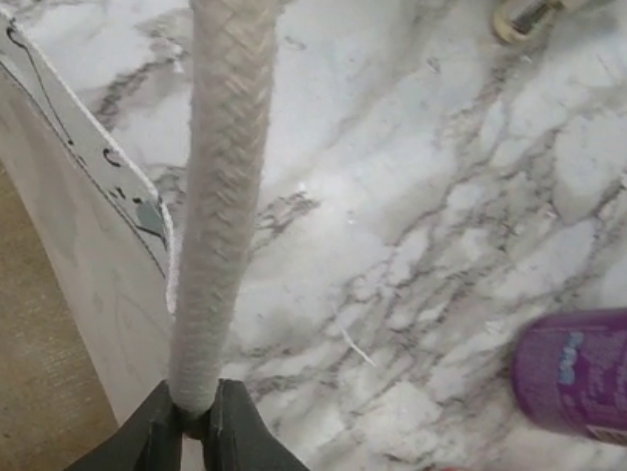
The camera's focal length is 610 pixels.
distance camera to the purple Fanta can - 24.6 centimetres
the purple Fanta can side-to-side offset - Right: 16.9 centimetres
